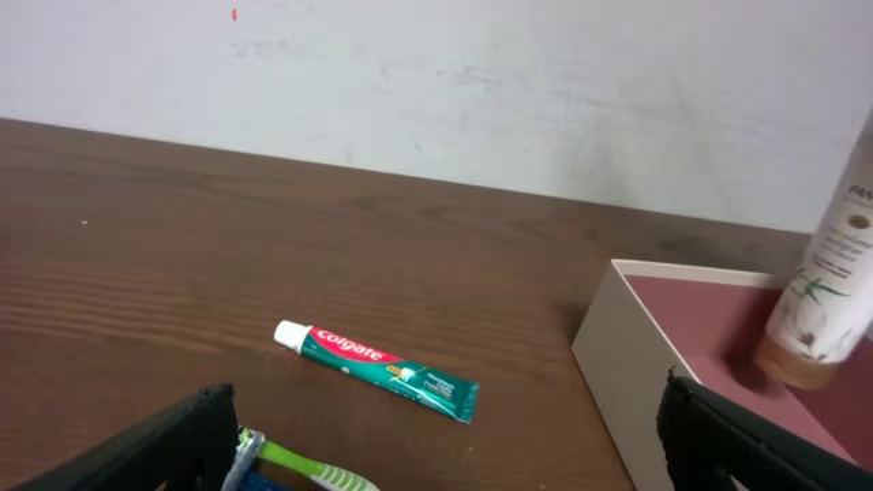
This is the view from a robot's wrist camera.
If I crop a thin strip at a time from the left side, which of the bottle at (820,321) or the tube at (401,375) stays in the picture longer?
the bottle
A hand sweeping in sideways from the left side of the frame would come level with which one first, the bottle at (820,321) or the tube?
the tube
